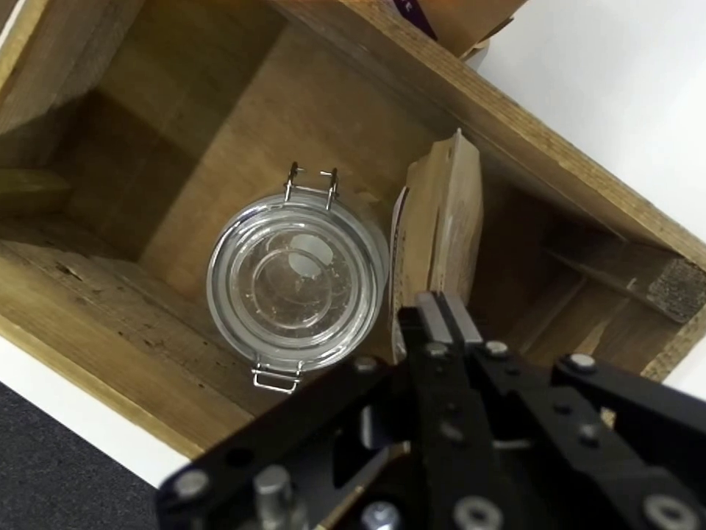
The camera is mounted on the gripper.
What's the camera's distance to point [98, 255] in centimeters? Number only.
34.1
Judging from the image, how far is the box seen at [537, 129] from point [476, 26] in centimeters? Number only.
5.5
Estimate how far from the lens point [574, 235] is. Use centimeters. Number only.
31.8
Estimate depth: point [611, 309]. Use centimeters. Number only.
27.6
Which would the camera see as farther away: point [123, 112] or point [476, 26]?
point [123, 112]
